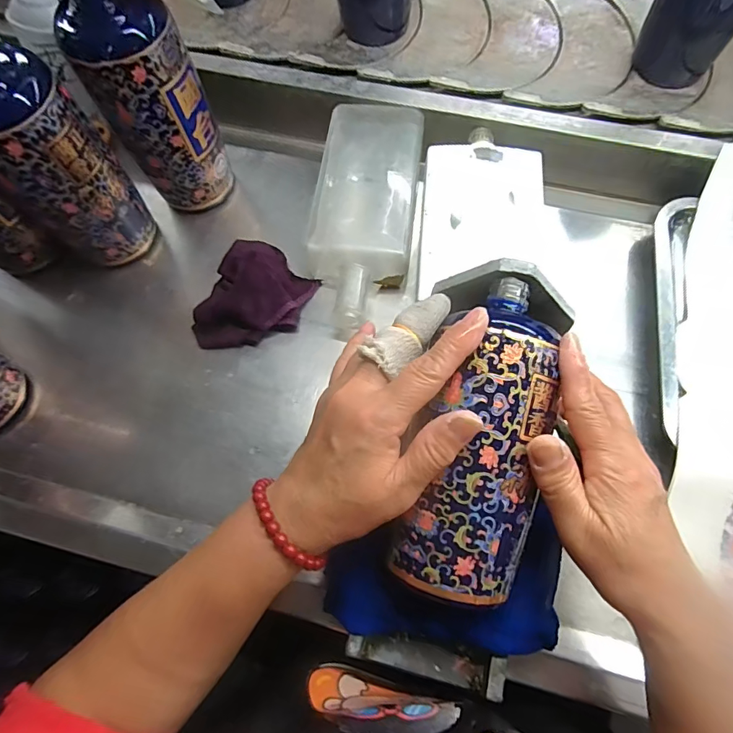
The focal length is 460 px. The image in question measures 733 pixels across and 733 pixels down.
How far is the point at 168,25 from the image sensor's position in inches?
13.89

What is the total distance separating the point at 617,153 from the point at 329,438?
15.98 inches

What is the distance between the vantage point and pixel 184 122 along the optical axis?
1.286 ft

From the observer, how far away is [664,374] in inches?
14.05

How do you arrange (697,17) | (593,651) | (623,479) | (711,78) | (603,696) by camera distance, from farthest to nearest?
1. (711,78)
2. (697,17)
3. (593,651)
4. (603,696)
5. (623,479)

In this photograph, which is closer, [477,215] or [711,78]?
[477,215]

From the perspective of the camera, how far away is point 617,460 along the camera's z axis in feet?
0.76

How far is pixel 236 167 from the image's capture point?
49.7cm

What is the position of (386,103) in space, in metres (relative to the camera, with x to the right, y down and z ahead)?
(0.021, -0.254, 0.464)

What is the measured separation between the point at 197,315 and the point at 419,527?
27.4 cm

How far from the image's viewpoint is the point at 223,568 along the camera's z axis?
25.4 cm

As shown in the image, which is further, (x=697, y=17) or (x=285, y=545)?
(x=697, y=17)

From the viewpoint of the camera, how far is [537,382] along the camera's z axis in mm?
244

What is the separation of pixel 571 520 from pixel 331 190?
0.33m

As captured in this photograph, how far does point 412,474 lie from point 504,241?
0.25 meters

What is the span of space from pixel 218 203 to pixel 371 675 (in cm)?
45.8

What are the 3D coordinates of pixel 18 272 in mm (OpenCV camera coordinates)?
(-327, -85, 451)

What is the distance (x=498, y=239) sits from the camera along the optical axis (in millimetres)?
397

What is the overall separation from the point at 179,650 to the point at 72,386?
0.28 metres

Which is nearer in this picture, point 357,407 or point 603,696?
point 357,407

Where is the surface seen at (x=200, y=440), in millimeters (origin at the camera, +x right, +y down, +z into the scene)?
(-137, 64, 381)

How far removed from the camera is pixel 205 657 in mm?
259

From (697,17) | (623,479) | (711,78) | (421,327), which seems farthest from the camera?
(711,78)
